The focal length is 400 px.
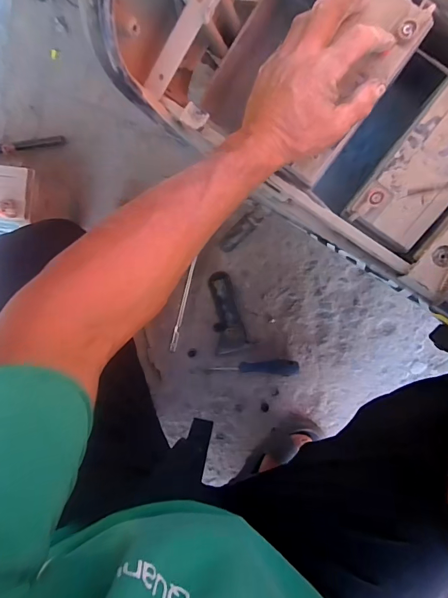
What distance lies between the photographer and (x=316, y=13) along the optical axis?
33.2 centimetres

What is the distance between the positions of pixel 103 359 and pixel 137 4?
351mm

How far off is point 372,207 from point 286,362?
36.0cm

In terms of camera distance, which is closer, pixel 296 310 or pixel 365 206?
pixel 365 206

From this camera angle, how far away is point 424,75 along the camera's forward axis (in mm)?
481

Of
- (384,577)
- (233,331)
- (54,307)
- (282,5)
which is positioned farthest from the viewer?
(233,331)

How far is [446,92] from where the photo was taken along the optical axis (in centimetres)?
36.3

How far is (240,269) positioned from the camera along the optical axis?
0.70 metres

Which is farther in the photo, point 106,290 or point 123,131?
point 123,131

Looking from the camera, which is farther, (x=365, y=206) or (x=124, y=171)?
(x=124, y=171)

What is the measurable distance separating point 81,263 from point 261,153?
185 millimetres

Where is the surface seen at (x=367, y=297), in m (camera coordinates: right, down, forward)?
(0.248, -0.003, 0.681)

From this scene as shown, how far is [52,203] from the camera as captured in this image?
2.066 ft

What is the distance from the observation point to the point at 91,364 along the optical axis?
28.0 cm

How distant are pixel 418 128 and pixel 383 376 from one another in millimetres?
440

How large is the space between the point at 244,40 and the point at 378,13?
185 millimetres

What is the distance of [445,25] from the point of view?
1.200ft

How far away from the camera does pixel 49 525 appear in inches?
8.12

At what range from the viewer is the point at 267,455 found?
0.69 meters

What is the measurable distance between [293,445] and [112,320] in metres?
0.49

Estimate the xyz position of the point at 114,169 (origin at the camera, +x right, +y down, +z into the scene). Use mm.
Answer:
(-201, -238, 726)

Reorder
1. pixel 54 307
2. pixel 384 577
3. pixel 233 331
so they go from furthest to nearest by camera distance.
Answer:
pixel 233 331, pixel 384 577, pixel 54 307

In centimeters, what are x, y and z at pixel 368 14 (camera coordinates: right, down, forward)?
(13.4, -26.3, 36.6)
